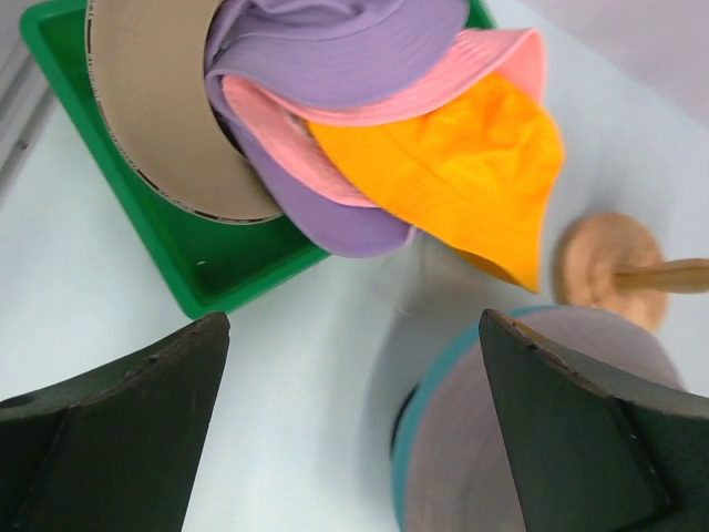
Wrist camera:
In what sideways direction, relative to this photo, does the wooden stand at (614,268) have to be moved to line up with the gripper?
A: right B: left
B
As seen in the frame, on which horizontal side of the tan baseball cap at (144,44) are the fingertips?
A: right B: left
A
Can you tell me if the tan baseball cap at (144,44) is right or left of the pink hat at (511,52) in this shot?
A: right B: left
B
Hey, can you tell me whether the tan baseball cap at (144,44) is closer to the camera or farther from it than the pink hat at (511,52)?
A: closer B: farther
A
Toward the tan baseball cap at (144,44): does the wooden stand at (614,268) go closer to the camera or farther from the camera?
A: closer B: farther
A
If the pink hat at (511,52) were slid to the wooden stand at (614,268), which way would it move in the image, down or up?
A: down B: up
A
